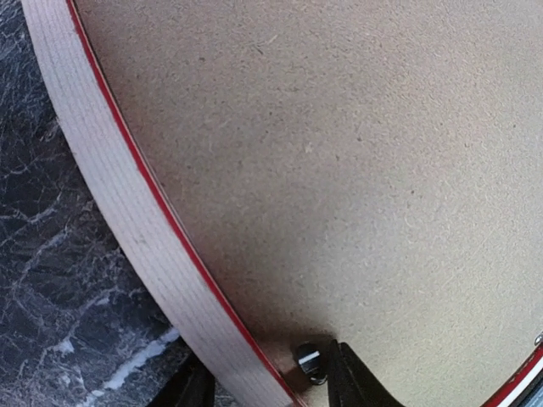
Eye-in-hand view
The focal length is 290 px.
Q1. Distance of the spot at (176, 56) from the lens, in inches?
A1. 3.1 inches.

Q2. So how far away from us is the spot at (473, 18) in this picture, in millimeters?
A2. 89 millimeters.

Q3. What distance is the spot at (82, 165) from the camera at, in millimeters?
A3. 67 millimeters.

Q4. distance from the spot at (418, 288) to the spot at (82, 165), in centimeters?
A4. 11.9 centimeters.

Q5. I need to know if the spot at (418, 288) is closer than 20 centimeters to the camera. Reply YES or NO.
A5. YES.

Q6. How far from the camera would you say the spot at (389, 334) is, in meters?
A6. 0.098 meters.

